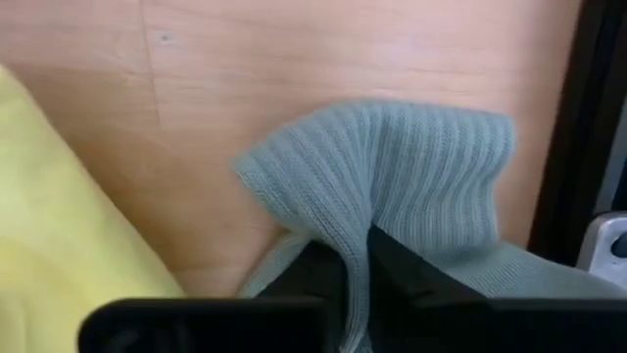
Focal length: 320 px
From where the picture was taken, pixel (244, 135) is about 0.084 meters away.
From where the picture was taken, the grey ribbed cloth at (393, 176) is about 0.098 meters away.
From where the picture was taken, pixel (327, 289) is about 0.060 meters away.
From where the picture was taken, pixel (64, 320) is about 0.082 meters away.
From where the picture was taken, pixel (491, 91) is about 0.099 meters away.
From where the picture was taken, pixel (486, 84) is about 0.098 meters away.
